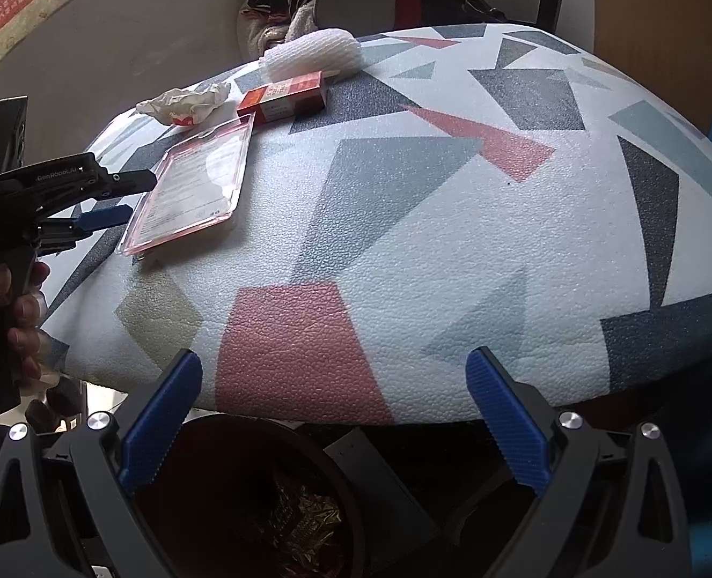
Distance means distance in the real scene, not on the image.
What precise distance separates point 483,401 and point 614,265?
0.341 feet

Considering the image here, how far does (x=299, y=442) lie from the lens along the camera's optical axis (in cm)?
27.6

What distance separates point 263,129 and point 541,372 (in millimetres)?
305

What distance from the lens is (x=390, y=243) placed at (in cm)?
17.0

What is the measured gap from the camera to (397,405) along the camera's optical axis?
0.131m

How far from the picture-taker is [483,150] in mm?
198

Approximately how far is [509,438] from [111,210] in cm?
32.4

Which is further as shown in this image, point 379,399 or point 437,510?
point 437,510

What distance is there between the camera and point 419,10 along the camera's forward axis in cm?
73.4

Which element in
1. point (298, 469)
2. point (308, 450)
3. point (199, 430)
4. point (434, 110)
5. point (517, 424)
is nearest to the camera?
point (517, 424)

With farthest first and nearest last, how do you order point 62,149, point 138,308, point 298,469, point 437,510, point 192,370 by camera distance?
1. point 62,149
2. point 437,510
3. point 298,469
4. point 138,308
5. point 192,370

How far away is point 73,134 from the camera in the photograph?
2.762ft

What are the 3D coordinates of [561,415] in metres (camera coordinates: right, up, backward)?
(0.056, -0.035, -0.072)

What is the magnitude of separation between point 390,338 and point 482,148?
14.8cm

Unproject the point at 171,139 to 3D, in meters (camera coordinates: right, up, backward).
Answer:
(-0.237, 0.190, -0.347)

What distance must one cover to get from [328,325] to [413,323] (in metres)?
0.039

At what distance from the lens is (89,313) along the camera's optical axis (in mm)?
194

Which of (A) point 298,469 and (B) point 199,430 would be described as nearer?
(B) point 199,430

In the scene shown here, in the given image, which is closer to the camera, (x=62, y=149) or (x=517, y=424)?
(x=517, y=424)

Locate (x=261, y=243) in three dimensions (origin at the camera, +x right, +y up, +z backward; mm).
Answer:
(-57, 27, -192)

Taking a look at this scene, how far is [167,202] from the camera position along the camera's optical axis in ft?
0.745

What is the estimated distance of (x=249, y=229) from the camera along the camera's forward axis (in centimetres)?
20.2

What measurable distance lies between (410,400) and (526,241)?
0.317 feet
